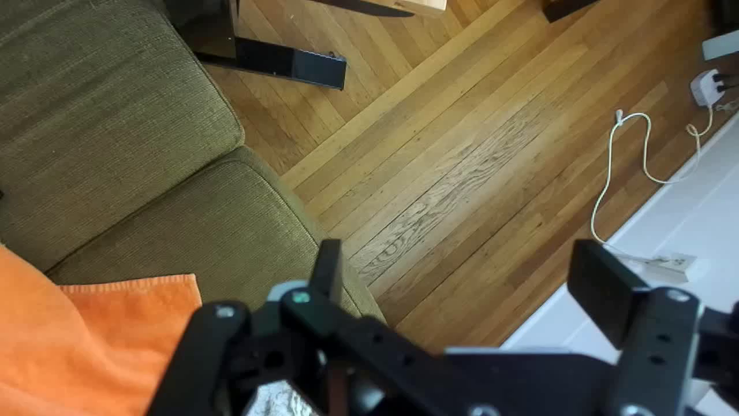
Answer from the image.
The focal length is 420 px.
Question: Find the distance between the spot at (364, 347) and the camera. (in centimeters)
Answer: 8.8 cm

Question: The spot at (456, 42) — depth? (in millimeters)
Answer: 1493 mm

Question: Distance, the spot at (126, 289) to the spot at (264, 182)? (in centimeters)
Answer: 27.1 cm

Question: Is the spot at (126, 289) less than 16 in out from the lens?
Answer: No

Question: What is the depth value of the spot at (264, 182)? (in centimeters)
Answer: 72.0 cm

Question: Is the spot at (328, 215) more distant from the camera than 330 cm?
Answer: No

